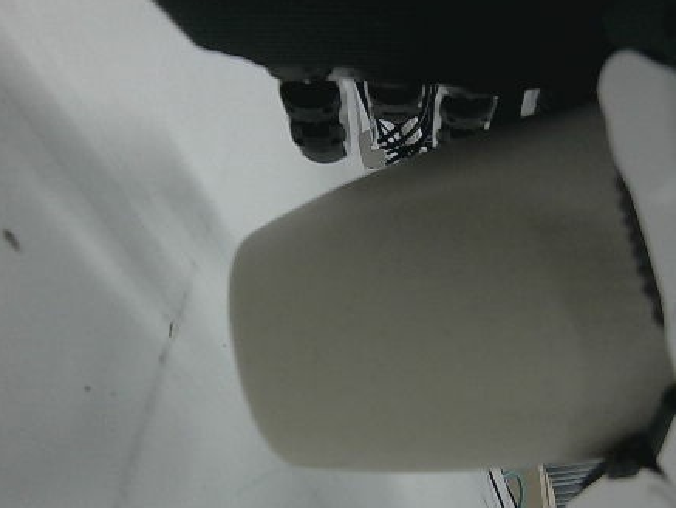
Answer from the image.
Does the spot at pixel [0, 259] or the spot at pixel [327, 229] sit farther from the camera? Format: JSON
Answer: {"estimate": "spot at pixel [0, 259]"}
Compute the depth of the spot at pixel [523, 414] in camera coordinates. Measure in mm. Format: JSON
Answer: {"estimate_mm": 109}
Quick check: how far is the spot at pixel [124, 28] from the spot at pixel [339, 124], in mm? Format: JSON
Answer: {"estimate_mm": 177}
